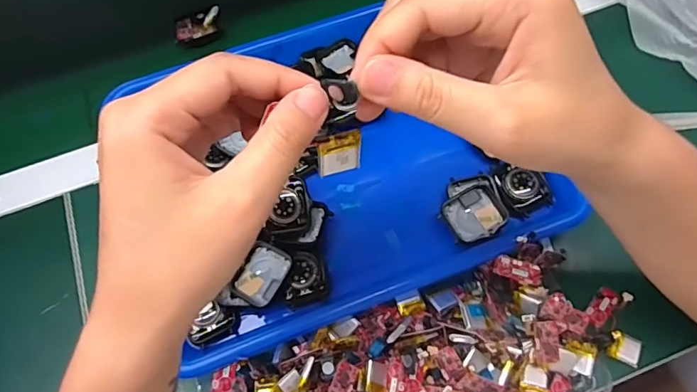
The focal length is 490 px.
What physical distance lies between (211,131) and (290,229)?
0.134 metres

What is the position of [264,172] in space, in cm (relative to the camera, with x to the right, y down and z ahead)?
(-2.9, -0.8, 17.2)

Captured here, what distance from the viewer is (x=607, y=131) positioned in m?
0.189

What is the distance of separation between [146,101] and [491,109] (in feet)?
0.393

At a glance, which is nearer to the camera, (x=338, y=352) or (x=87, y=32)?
(x=338, y=352)

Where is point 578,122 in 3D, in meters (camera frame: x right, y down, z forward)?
(0.085, -0.027, 0.182)

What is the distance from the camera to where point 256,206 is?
170 millimetres

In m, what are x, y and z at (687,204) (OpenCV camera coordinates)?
(0.150, 0.004, 0.219)

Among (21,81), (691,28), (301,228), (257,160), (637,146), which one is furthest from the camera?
(21,81)

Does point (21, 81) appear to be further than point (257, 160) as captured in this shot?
Yes

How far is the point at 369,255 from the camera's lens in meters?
0.370

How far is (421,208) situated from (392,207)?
0.072 ft

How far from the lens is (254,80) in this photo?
18.3 cm

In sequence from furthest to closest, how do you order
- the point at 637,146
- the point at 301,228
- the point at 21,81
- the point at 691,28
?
the point at 21,81 → the point at 691,28 → the point at 301,228 → the point at 637,146

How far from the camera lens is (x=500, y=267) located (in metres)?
0.337

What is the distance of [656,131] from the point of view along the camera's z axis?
203mm

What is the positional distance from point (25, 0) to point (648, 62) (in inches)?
57.06

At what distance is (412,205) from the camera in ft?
1.226

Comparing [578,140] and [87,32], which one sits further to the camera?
[87,32]

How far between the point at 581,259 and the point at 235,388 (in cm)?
26.8

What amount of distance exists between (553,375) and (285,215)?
0.697ft

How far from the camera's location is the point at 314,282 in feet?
1.138

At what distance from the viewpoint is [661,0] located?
1.475 ft
